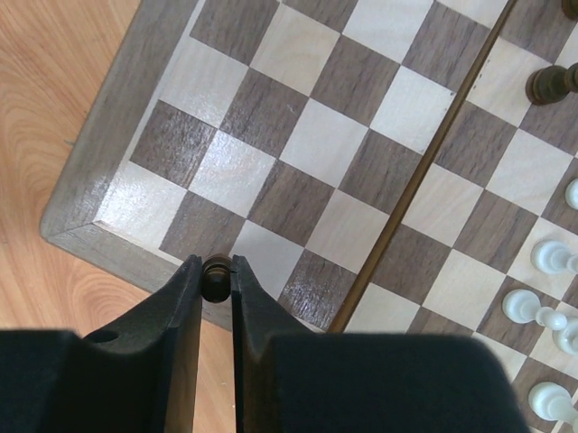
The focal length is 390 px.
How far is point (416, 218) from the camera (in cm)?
17.8
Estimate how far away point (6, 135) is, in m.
0.200
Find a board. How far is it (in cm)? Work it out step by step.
Pixel: (299, 101)
Endpoints: (166, 62), (404, 187)
Span in pixels = √((404 - 166)² + (187 - 62)²) = 269 px
True span ≈ 12.1 cm
Depth = focal length × true span / span in pixels = 390 × 12.1 / 269 = 17.5 cm
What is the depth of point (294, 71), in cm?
17.2
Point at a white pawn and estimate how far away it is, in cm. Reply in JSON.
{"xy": [554, 259], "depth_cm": 17.3}
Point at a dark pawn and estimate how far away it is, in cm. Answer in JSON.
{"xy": [554, 81], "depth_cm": 16.1}
